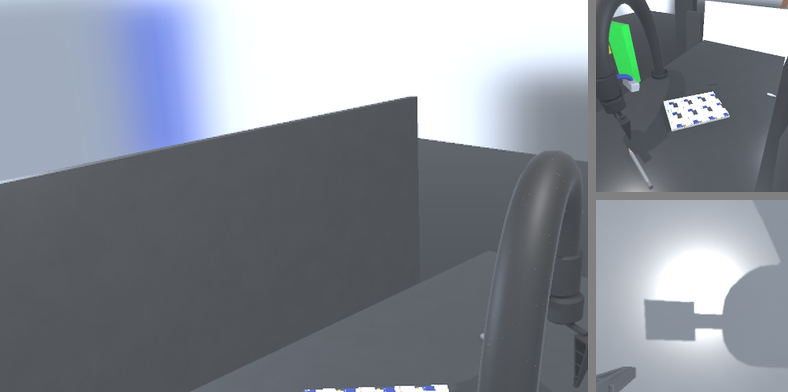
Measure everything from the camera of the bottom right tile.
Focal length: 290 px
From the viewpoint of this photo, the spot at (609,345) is 21 centimeters away.
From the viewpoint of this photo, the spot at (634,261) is 20 centimeters away.
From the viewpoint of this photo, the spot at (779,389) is 19 centimeters away.
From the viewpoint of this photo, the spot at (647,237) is 19 centimeters away.
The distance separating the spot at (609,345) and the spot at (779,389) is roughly 12 centimeters.
